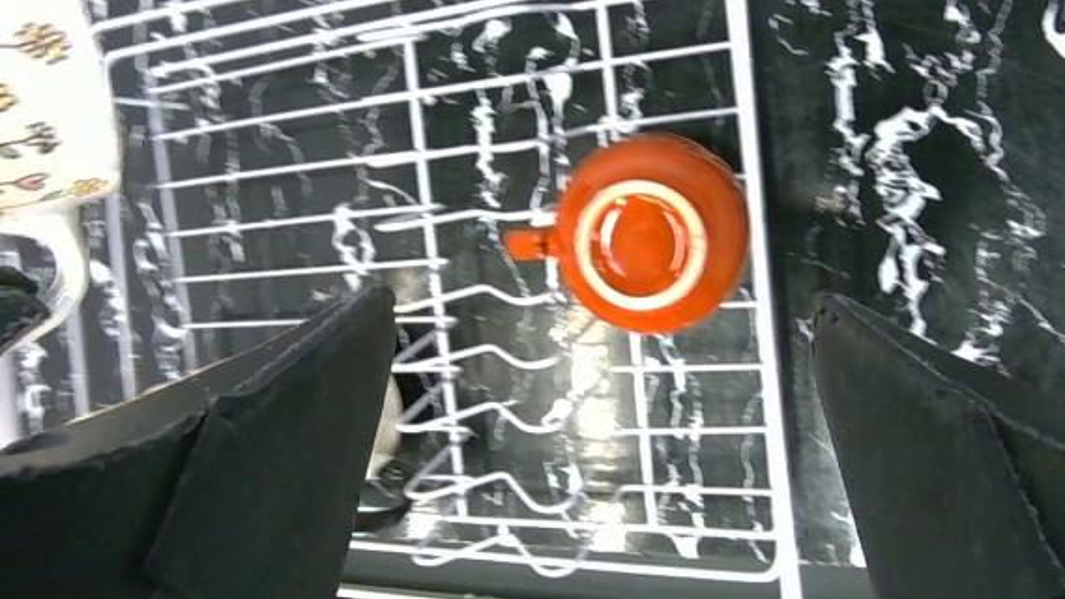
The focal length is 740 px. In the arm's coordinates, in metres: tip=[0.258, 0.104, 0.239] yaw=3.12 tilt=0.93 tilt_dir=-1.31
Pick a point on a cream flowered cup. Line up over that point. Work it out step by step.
Cream flowered cup: at (60, 146)
Spot straight below the gripper: (729, 267)
Gap right in the image ≈ -0.185 m
Gap up in the image ≈ 0.042 m
Image right, in the arm's axes = (cos(yaw), sin(yaw)) = (cos(3.12), sin(3.12)) = (-1.000, 0.022)
Image up, in the arm's axes = (-sin(yaw), cos(yaw)) = (-0.022, -1.000)
Move = gap right × image right + gap up × image up = -0.185 × (-1.000, 0.022) + 0.042 × (-0.022, -1.000) = (0.184, -0.046) m
Goal = tip + move = (0.258, 0.104) + (0.184, -0.046) = (0.442, 0.058) m
Distance to move = √(0.184² + (-0.046)²) = 0.190 m
Lined up to begin with (within 0.02 m)? 0.190 ≥ 0.02, so no
